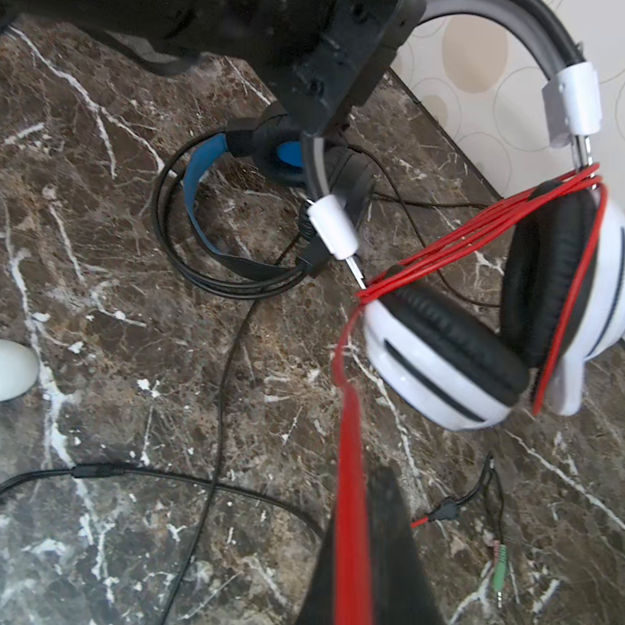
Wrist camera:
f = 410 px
To make space for a caption beside the black headphones at x=194, y=183, away from the white-and-black headphones at x=447, y=367, should the image be padded on the right or left edge?
[A] right
[B] left

B

Turn the image a quarter turn counterclockwise. Which of the white-and-black headphones at x=447, y=367 or the black headphones at x=194, y=183 would then be further right?
[A] the white-and-black headphones
[B] the black headphones

A

Suppose the black headphones at x=194, y=183 and the white-and-black headphones at x=447, y=367 traded spots. Would the black headphones at x=194, y=183 then be nearer the camera than the white-and-black headphones at x=447, y=367?
[A] yes
[B] no

A

Which of the white-and-black headphones at x=447, y=367 or the black headphones at x=194, y=183 would a ball rolled straight from the camera at constant speed take longer to hit, if aimed at each in turn?
[A] the white-and-black headphones
[B] the black headphones

B

Would a hand coming straight in from the left edge of the frame pass the white-and-black headphones at x=447, y=367's horizontal position before reaching the black headphones at x=194, y=183's?
[A] no
[B] yes

A

